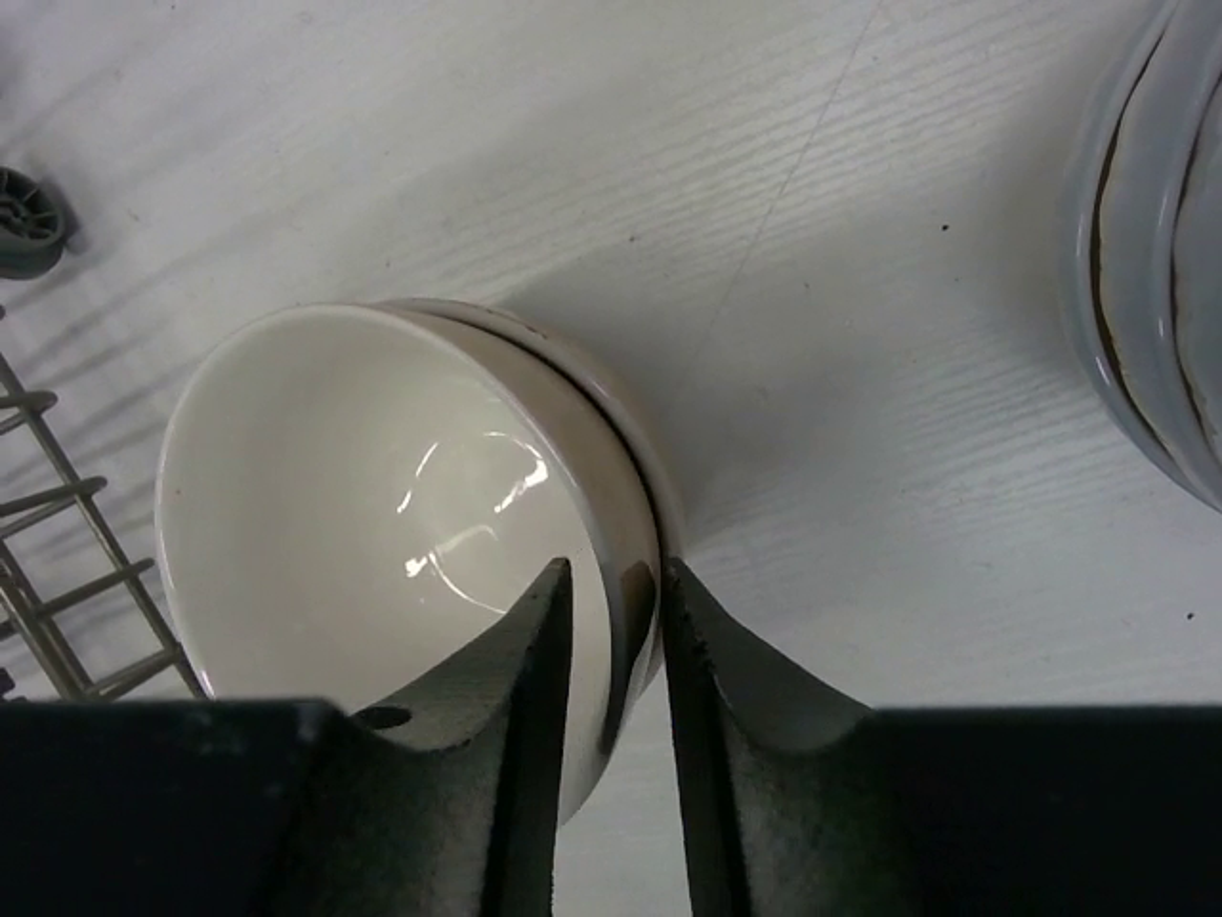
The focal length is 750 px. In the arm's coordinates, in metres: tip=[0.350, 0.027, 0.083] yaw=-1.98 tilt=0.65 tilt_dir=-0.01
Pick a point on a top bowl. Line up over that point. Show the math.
Top bowl: pixel (363, 497)
Spot straight below the gripper: (619, 560)
Offset right in the picture ≈ -0.084 m
Offset up in the picture ≈ -0.006 m, after correcting for the viewing angle (in raw pixels, the point is above the landing spot)
Picture right, in the arm's axes = (cos(yaw), sin(yaw)) = (cos(-1.98), sin(-1.98)) = (-0.398, -0.917)
Picture up, in the arm's axes = (-sin(yaw), cos(yaw)) = (0.917, -0.398)
Move = offset right × picture right + offset up × picture up = -0.084 × (-0.398, -0.917) + (-0.006) × (0.917, -0.398) = (0.028, 0.079) m
Target = tip + move = (0.350, 0.027) + (0.028, 0.079) = (0.378, 0.106) m
Length of the move = √(0.028² + 0.079²) = 0.084 m
Lined up before the move (within 0.02 m)? 0.084 ≥ 0.02, so no
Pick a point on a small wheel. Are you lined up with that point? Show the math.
Small wheel: pixel (29, 220)
Spot straight below the gripper: (619, 560)
Offset right in the picture ≈ -0.209 m
Offset up in the picture ≈ 0.068 m
Picture right, in the arm's axes = (cos(yaw), sin(yaw)) = (cos(-1.98), sin(-1.98)) = (-0.398, -0.917)
Picture up, in the arm's axes = (-sin(yaw), cos(yaw)) = (0.917, -0.398)
Move = offset right × picture right + offset up × picture up = -0.209 × (-0.398, -0.917) + 0.068 × (0.917, -0.398) = (0.146, 0.165) m
Target = tip + move = (0.350, 0.027) + (0.146, 0.165) = (0.496, 0.192) m
Length of the move = √(0.146² + 0.165²) = 0.220 m
Lined up (within 0.02 m)? 0.220 ≥ 0.02, so no
